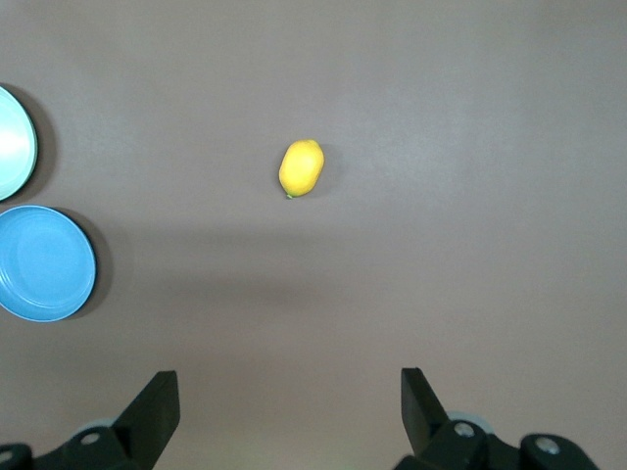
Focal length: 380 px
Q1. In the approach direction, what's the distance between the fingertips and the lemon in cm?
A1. roughly 38.3 cm

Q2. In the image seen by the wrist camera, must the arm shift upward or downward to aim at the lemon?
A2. up

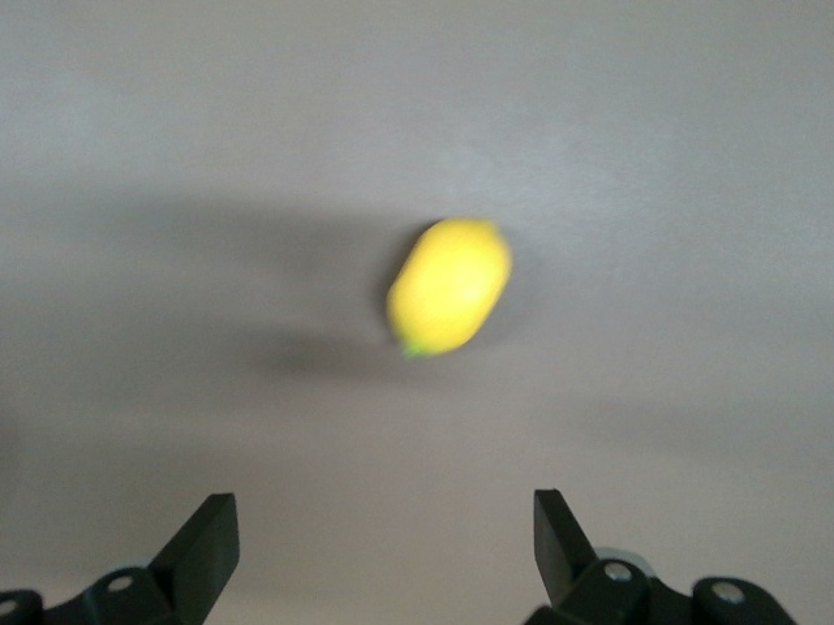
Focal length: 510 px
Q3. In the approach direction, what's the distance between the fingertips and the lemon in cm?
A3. roughly 11.7 cm

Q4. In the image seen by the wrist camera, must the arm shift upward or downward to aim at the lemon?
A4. up

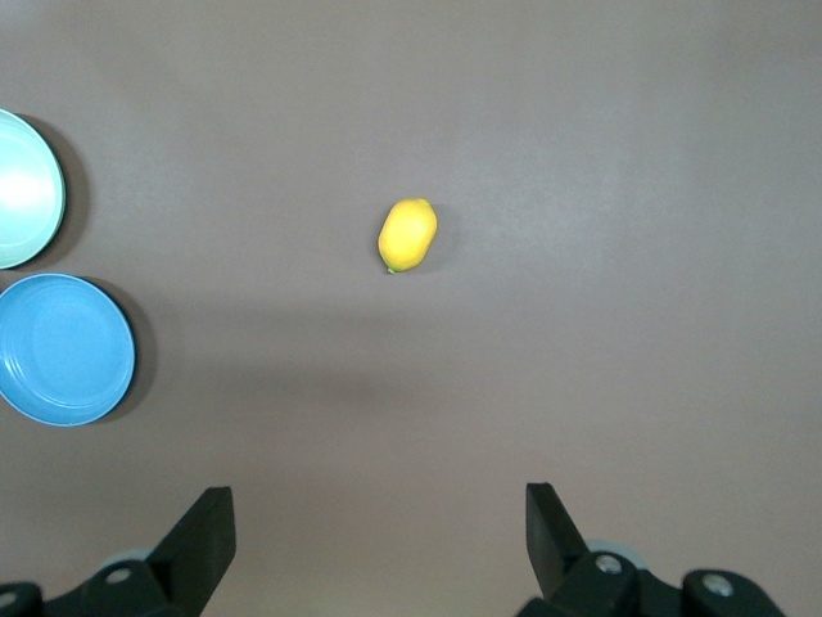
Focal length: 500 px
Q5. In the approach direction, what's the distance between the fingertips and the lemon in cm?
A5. roughly 39.0 cm

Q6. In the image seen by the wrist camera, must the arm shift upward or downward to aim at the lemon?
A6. up

